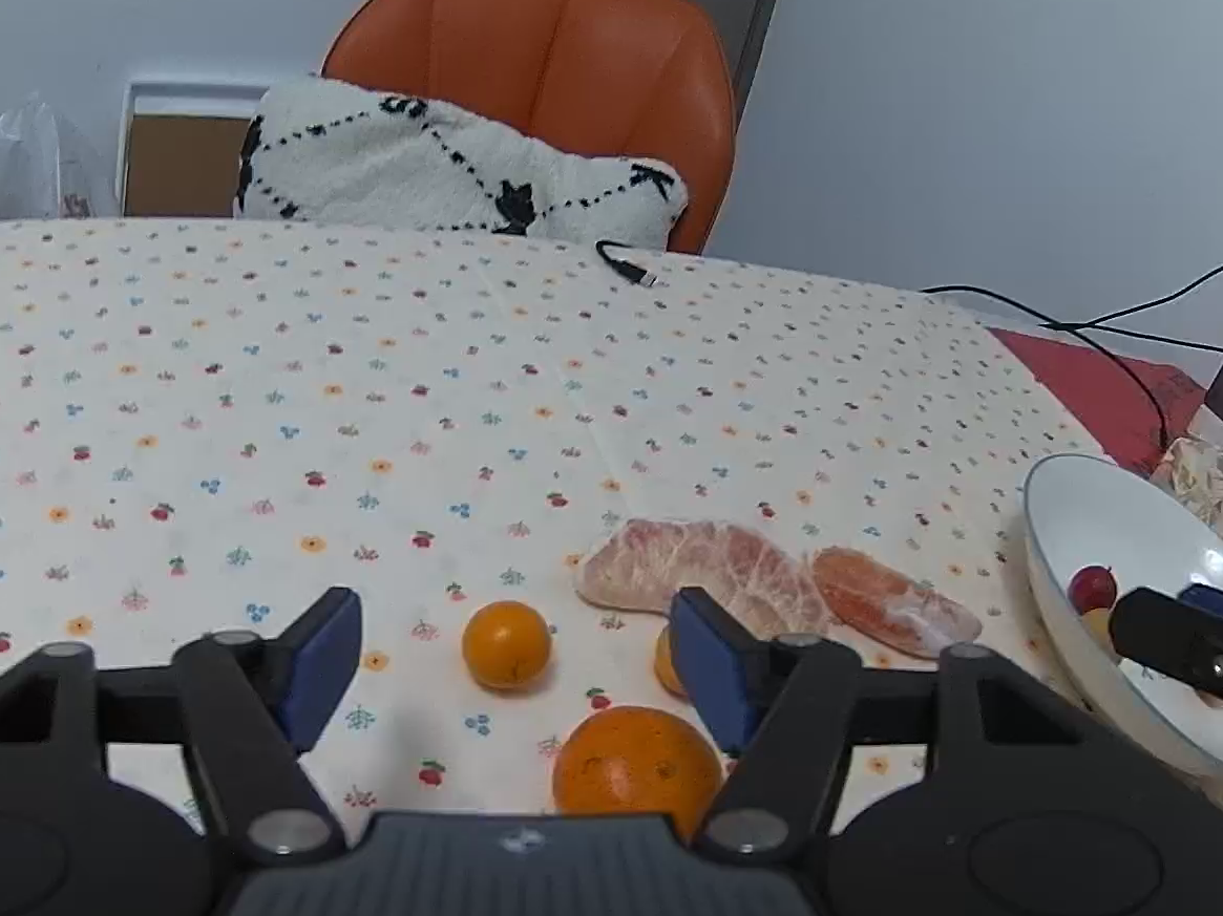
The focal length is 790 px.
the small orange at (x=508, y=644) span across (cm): 2.6
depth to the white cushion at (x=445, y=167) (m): 0.769
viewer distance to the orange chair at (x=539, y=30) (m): 0.847
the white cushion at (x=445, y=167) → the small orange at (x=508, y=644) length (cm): 64.8
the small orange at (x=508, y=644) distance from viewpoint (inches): 8.2
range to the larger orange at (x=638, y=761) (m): 0.168
